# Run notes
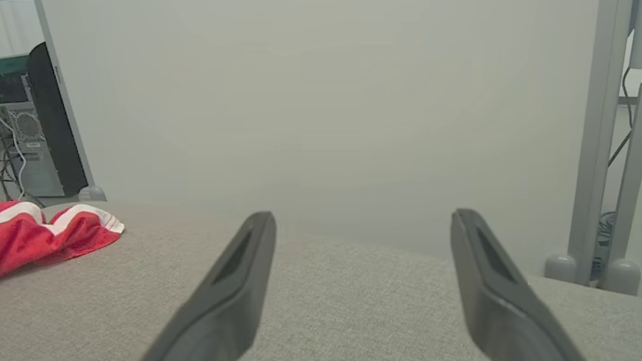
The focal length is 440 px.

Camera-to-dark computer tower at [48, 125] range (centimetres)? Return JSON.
{"result_cm": 139.0}
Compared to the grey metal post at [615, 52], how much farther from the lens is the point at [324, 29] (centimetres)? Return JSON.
{"result_cm": 16.0}
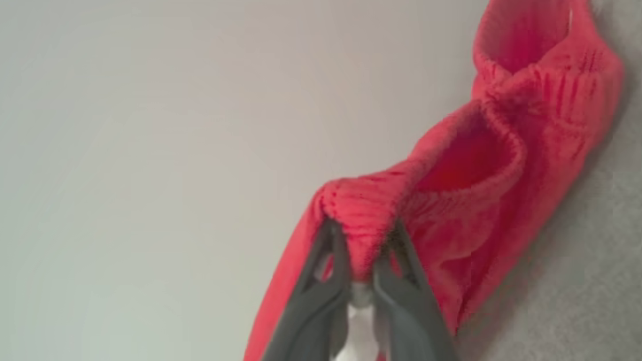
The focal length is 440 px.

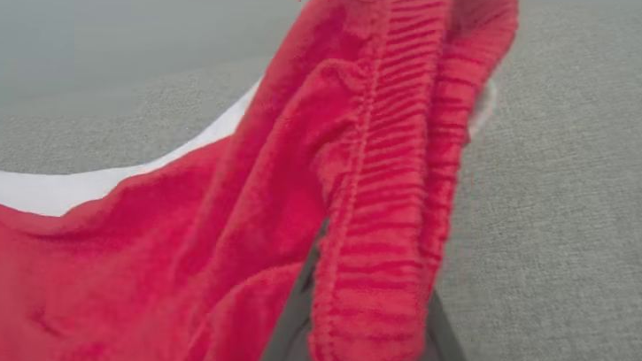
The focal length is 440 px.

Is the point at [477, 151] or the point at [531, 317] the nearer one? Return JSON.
{"result": "point at [531, 317]"}
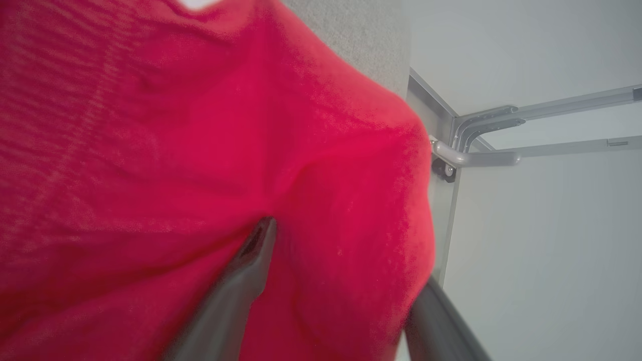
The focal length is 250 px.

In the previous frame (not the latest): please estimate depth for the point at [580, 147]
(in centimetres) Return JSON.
{"result_cm": 16.4}
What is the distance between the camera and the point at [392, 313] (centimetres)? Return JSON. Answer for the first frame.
{"result_cm": 28.4}
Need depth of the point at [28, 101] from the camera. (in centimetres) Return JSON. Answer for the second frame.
{"result_cm": 36.4}
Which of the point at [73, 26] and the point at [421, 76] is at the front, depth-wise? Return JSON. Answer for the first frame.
{"result": "point at [421, 76]"}
